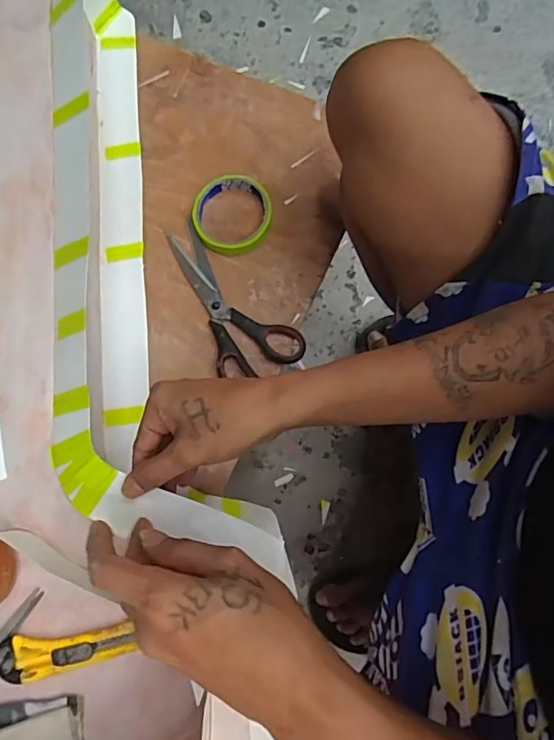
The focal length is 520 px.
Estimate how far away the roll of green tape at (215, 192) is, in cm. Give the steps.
Opposite edges: (190, 214), (272, 214)
True size ≈ 9.2 cm
Size in pixels = 272 − 190 = 82 px
Depth = focal length × true size ÷ size in pixels = 520 × 9.2 ÷ 82 = 58.3 cm
